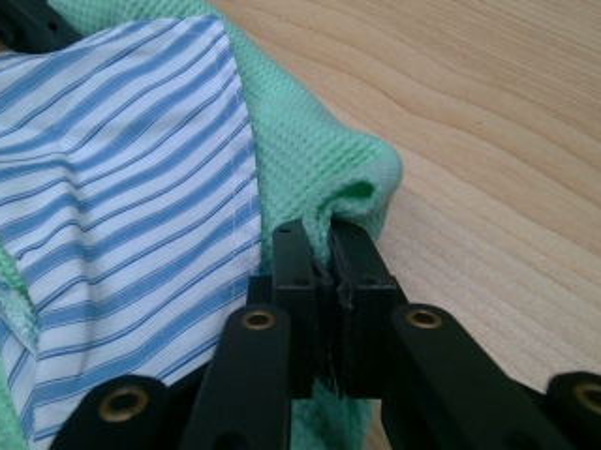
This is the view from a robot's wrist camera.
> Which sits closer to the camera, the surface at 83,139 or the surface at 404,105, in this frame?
the surface at 83,139
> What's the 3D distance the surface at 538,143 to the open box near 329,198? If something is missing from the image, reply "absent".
absent
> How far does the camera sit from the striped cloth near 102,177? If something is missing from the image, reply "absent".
0.115 metres
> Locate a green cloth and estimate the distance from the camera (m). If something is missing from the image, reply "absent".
337,160, 0.099 metres
